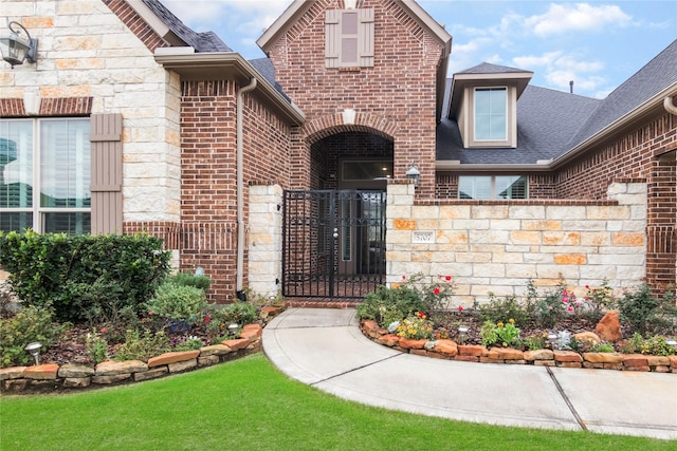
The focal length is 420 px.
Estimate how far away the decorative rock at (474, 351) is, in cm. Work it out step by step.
Edge pixels: (458, 349), (487, 351)
Physical size ≈ 31.8 cm
Size in the image = √((487 - 458)² + (351 - 349)²) = 29 px
Depth = focal length · physical size / size in the image = 420 · 31.8 / 29 = 460.6 cm
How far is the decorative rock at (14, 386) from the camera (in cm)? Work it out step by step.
Edge pixels: (1, 387), (28, 384)
Physical size ≈ 24.2 cm
Size in the image = √((28 - 1)² + (387 - 384)²) = 27 px
Depth = focal length · physical size / size in the image = 420 · 24.2 / 27 = 376.4 cm
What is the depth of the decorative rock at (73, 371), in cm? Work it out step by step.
Edge pixels: (58, 371), (94, 371)
Physical size ≈ 33.2 cm
Size in the image = 94 - 58 = 36 px
Depth = focal length · physical size / size in the image = 420 · 33.2 / 36 = 387.3 cm
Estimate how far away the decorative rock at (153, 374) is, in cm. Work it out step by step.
Edge pixels: (133, 377), (168, 370)
Physical size ≈ 33.9 cm
Size in the image = √((168 - 133)² + (377 - 370)²) = 36 px
Depth = focal length · physical size / size in the image = 420 · 33.9 / 36 = 395.5 cm
